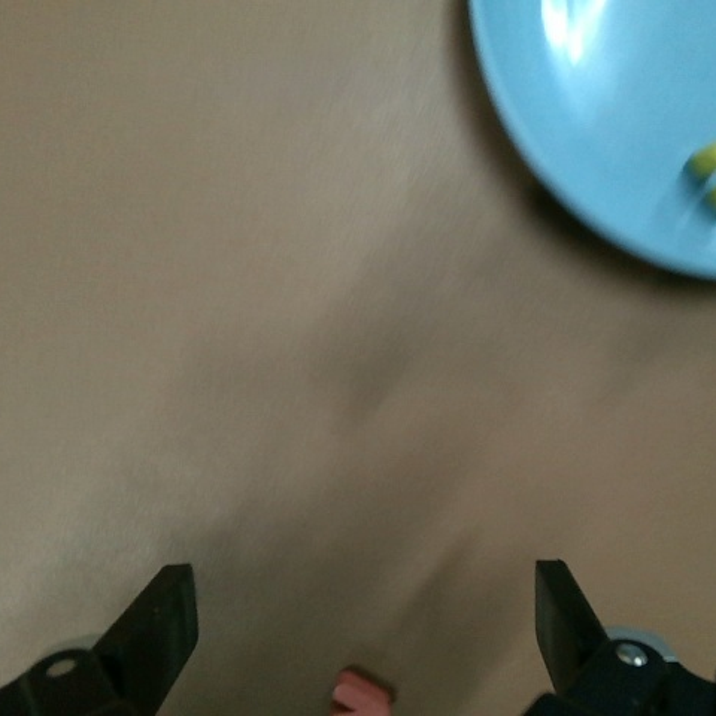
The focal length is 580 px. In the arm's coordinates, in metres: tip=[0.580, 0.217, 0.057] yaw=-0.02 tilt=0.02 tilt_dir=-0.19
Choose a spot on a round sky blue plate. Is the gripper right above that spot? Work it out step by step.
Round sky blue plate: pixel (607, 88)
Going straight down, the gripper lands at: (372, 493)
Error right in the image ≈ 0.088 m
Error up in the image ≈ 0.151 m
Image right, in the arm's axes = (cos(yaw), sin(yaw)) = (cos(-0.02), sin(-0.02)) = (1.000, -0.020)
Image up, in the arm's axes = (-sin(yaw), cos(yaw)) = (0.020, 1.000)
Move = error right × image right + error up × image up = 0.088 × (1.000, -0.020) + 0.151 × (0.020, 1.000) = (0.091, 0.149) m
New position = tip + move = (0.580, 0.217) + (0.091, 0.149) = (0.671, 0.366) m
Length of the move = √(0.091² + 0.149²) = 0.175 m
Lined up (within 0.02 m)? 0.175 ≥ 0.02, so no
